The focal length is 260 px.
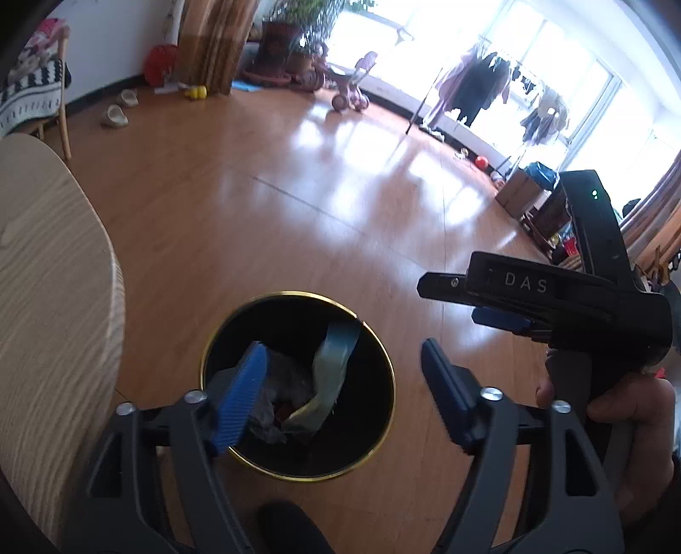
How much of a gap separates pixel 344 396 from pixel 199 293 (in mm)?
398

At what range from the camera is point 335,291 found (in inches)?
28.10

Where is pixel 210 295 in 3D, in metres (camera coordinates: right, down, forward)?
(-0.310, 0.045, 0.561)

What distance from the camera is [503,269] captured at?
0.107m

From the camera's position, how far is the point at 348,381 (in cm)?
43.3

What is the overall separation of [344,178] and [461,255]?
631 millimetres

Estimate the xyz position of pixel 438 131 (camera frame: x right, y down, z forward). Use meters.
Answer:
(1.087, -1.629, 2.485)

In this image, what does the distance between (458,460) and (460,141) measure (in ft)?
9.884

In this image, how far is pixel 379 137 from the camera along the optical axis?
1.692 metres

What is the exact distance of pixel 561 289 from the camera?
9.0 cm

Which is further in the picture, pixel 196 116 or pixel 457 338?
pixel 196 116

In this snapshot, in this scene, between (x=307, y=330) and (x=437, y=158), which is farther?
(x=437, y=158)

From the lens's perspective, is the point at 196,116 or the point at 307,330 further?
the point at 196,116

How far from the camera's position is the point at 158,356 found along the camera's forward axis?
1.397 feet

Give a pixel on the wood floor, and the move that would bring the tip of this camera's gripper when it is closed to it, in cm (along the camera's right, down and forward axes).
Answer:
(264, 222), offset (-23.7, -19.9, 63.4)

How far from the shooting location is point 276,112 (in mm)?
1340

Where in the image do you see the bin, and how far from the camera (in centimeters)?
(382, 355), 35.3 centimeters

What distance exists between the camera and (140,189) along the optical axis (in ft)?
2.102

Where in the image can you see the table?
(47, 298)

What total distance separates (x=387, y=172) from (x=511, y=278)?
4.426 ft
